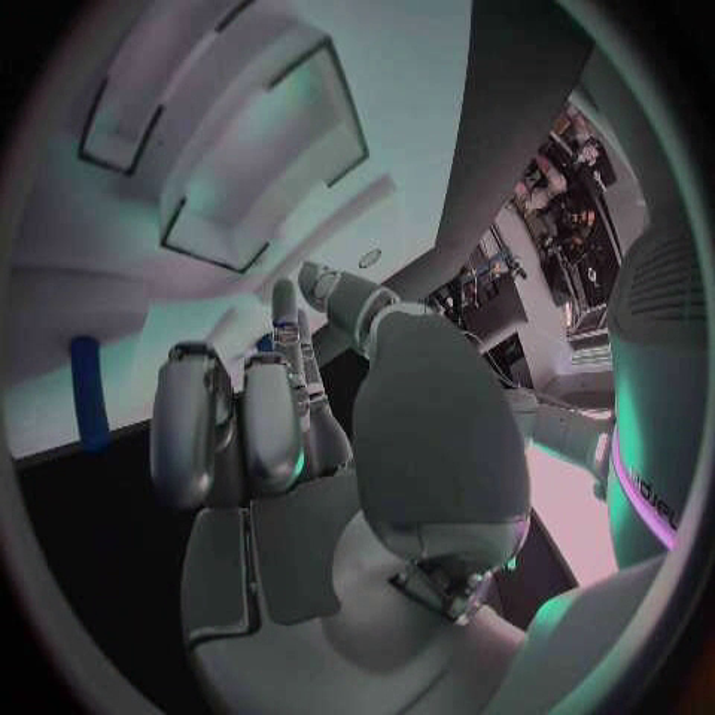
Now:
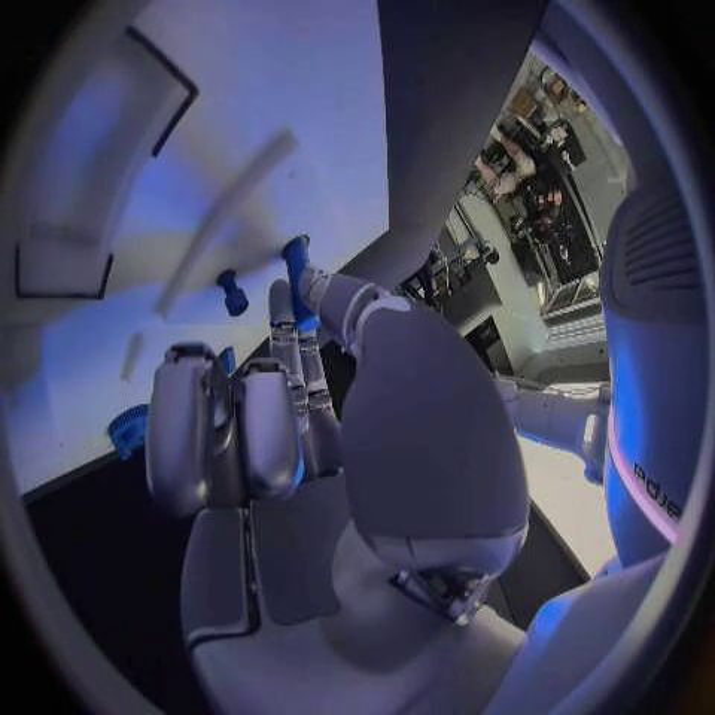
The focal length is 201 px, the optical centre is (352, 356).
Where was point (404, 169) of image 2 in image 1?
[454, 199]
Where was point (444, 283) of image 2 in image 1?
[472, 296]
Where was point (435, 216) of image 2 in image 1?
[472, 235]
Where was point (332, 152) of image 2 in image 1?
[410, 189]
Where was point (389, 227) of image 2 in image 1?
[435, 244]
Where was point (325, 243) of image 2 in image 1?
[386, 254]
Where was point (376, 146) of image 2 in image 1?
[438, 185]
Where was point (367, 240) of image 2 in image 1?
[416, 254]
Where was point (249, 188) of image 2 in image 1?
[352, 209]
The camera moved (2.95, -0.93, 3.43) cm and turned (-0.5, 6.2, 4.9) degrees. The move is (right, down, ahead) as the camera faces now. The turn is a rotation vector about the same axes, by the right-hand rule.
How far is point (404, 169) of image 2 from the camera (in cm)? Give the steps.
In image 1: (454, 199)
Lens distortion: too large to triangulate
Depth by eye ≈ 13.5 cm
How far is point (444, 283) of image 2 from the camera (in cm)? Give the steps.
In image 1: (472, 296)
Lens distortion: too large to triangulate
Depth by eye ≈ 135.9 cm
